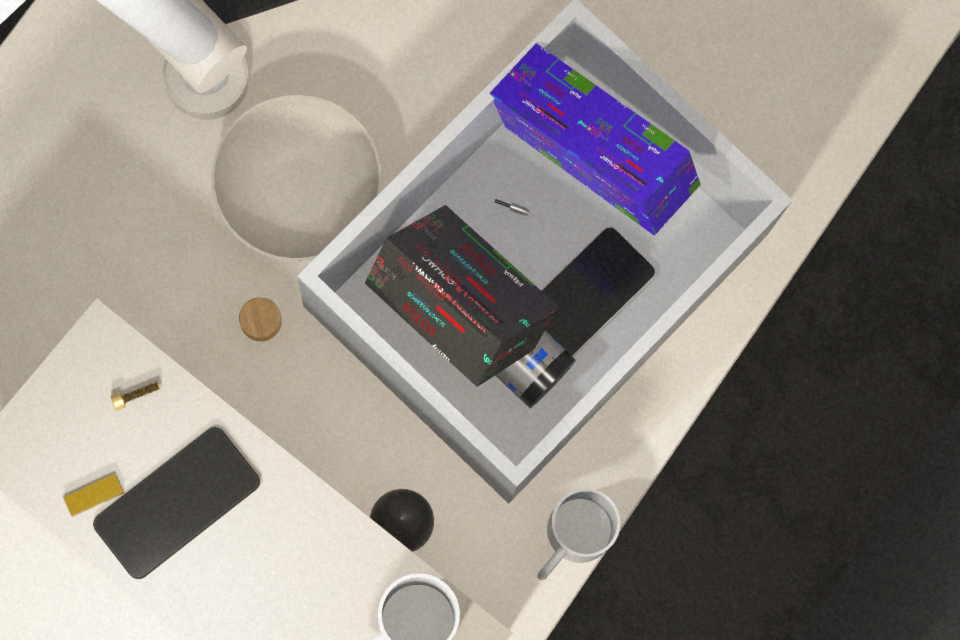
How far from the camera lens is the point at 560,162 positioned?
98.69 inches

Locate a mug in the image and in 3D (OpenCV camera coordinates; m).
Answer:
(581, 528), at (0.106, 0.217, 2.589)

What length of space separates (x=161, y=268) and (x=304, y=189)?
0.566 feet

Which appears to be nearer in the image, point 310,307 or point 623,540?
point 310,307

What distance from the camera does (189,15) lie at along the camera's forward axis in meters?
2.358

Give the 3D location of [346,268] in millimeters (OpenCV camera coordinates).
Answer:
(-138, -53, 2564)

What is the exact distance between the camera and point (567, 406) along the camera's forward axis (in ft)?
8.568

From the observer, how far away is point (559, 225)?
104.12 inches

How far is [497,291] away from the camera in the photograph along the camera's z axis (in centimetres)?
246.3

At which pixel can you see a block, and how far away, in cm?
(93, 495), 227.0 cm

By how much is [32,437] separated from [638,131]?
655 mm

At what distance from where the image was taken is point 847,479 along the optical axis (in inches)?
140.27

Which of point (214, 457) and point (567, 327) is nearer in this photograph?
point (214, 457)

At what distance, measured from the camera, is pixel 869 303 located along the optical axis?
360.8 cm

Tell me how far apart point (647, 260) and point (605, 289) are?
55 mm

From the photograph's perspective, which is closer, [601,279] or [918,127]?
[601,279]

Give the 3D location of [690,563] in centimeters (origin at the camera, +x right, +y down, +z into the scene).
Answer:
(29.9, 34.6, 353.4)

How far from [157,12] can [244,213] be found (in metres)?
0.404

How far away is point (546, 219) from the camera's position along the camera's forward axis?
2.645m
